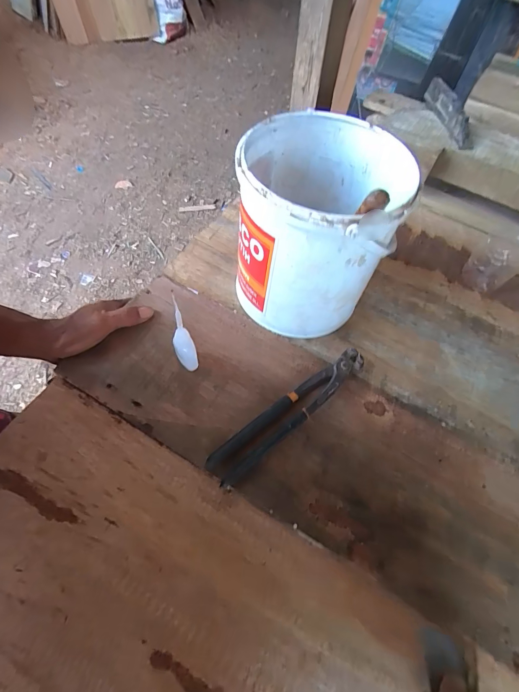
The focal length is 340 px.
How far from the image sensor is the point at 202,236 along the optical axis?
0.524 meters

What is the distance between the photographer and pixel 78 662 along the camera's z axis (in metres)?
0.273

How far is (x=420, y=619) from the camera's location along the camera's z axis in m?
0.301

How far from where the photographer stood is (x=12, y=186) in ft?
6.221

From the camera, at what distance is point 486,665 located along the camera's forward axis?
0.288 meters

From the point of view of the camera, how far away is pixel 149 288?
463 millimetres

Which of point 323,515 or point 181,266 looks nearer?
point 323,515

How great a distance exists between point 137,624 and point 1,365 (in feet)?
4.485

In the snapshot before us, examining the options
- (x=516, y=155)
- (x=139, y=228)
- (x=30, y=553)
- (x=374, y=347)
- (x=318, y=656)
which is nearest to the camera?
(x=318, y=656)

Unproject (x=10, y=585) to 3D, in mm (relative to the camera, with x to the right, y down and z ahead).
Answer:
(-220, 212, 297)

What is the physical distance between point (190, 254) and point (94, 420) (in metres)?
0.269

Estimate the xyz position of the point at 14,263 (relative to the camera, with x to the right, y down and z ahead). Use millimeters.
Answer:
(-1155, -387, 1578)

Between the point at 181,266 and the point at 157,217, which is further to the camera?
the point at 157,217

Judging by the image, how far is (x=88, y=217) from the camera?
180.7cm

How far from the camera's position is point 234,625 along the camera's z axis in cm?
29.2

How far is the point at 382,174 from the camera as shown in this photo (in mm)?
392

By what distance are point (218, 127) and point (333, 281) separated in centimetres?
233.1

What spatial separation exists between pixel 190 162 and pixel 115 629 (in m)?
2.318

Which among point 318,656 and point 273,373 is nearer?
point 318,656

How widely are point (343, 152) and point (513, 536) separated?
0.453 meters

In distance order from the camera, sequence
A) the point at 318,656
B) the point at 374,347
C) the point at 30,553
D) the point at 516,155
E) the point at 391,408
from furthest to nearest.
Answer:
the point at 516,155, the point at 374,347, the point at 391,408, the point at 30,553, the point at 318,656

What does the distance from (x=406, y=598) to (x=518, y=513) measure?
0.157 meters

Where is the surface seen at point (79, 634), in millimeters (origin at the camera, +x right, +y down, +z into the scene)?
(-152, 243, 283)
